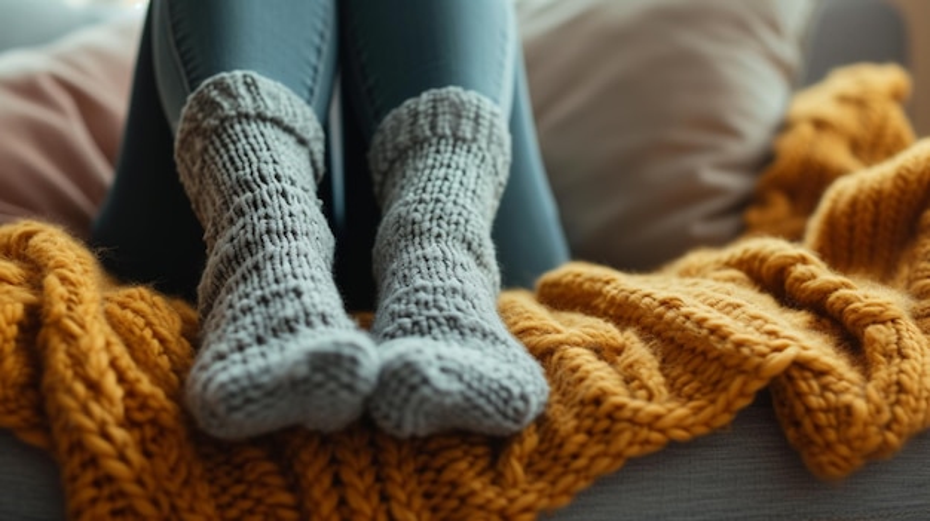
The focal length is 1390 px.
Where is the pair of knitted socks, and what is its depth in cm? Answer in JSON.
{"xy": [299, 294], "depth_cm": 94.0}
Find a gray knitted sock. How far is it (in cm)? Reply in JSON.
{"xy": [265, 266], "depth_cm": 96.4}
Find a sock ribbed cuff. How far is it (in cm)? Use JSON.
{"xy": [247, 107], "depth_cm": 107.8}
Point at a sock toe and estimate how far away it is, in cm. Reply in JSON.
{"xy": [453, 391], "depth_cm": 88.5}
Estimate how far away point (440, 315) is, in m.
0.960
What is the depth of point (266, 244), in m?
0.982
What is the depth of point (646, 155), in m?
1.510
